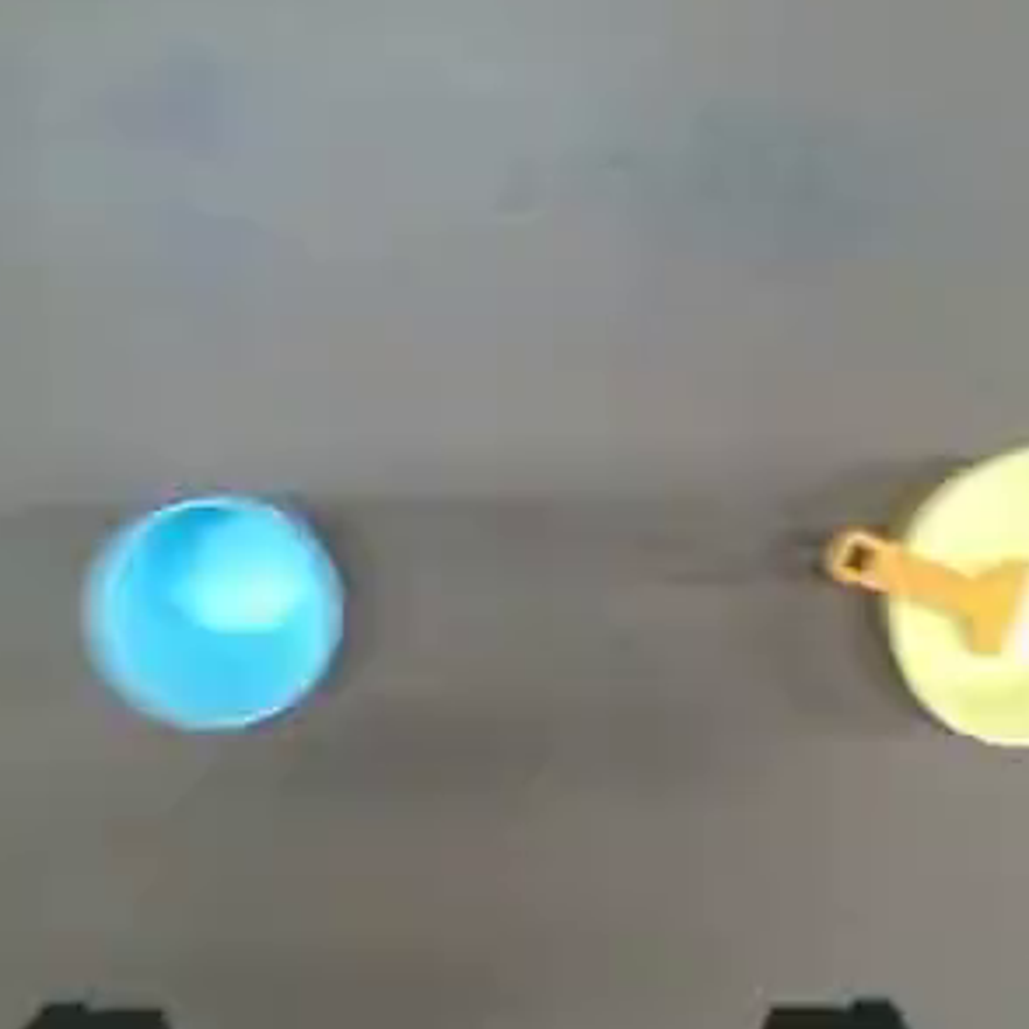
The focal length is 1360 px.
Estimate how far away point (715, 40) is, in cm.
49.8
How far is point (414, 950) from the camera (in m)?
0.568
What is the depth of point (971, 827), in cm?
59.0
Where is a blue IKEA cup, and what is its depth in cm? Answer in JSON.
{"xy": [215, 596], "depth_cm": 51.0}
